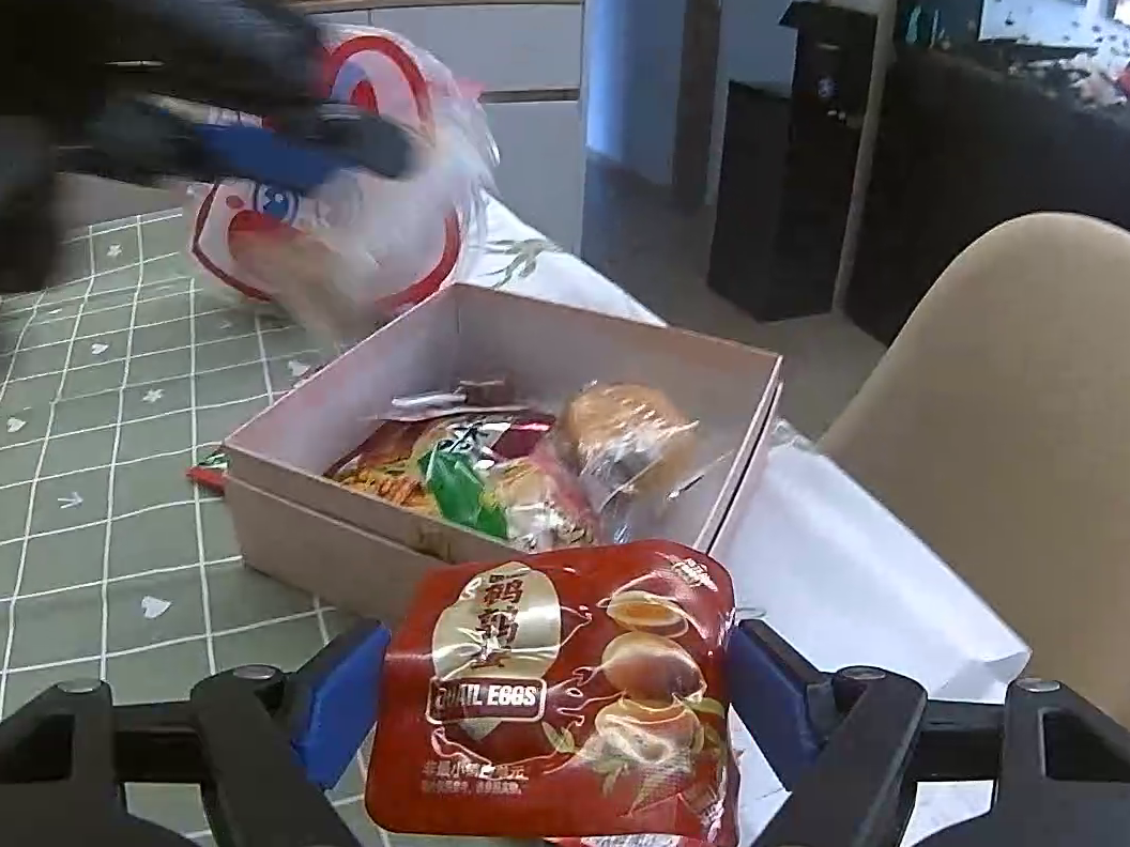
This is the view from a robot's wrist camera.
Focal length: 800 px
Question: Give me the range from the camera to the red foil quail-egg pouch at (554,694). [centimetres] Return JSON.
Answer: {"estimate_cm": 12.0}

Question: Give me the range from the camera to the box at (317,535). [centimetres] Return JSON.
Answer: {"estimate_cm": 31.0}

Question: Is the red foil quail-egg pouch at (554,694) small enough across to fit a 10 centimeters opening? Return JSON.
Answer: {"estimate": true}

